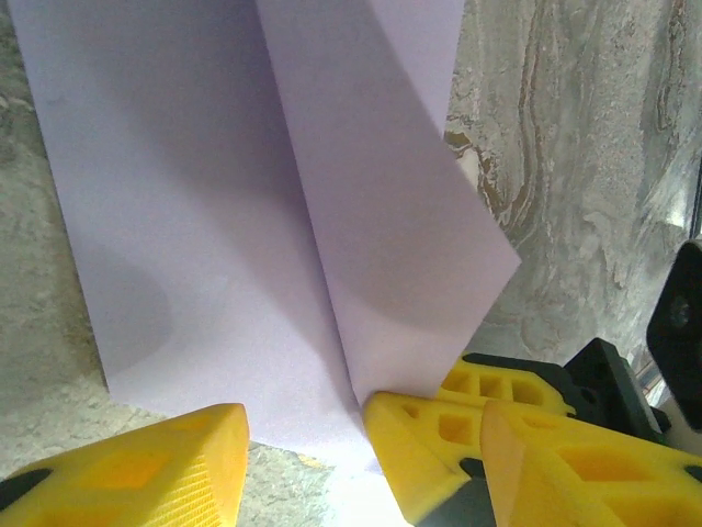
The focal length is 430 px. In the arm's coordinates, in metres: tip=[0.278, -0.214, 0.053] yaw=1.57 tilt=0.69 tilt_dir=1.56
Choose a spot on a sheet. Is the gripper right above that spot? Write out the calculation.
Sheet: at (197, 220)
Spot straight below the gripper: (272, 341)
Offset right in the image ≈ -0.015 m
Offset up in the image ≈ 0.040 m
Image right, in the arm's axes = (cos(yaw), sin(yaw)) = (cos(1.57), sin(1.57)) = (0.001, 1.000)
Image up, in the arm's axes = (-sin(yaw), cos(yaw)) = (-1.000, 0.001)
Move = offset right × image right + offset up × image up = -0.015 × (0.001, 1.000) + 0.040 × (-1.000, 0.001) = (-0.040, -0.015) m
Goal = tip + move = (0.278, -0.214) + (-0.040, -0.015) = (0.238, -0.229) m
Distance to move = √((-0.040)² + (-0.015)²) = 0.043 m
Lined up (within 0.02 m)? 0.043 ≥ 0.02, so no
